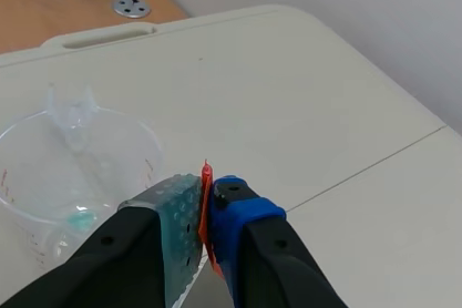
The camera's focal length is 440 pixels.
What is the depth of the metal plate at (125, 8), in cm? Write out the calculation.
Physical size ≈ 7.7 cm
Edge pixels: (113, 3), (150, 12)
Apparent size = √((150 − 113)² + (12 − 3)²) = 38 px
Distance = focal length × physical size ÷ apparent size = 440 × 7.7 ÷ 38 = 89.2 cm
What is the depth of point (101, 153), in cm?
28.6
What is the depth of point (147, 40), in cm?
46.5
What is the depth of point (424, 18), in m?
0.544
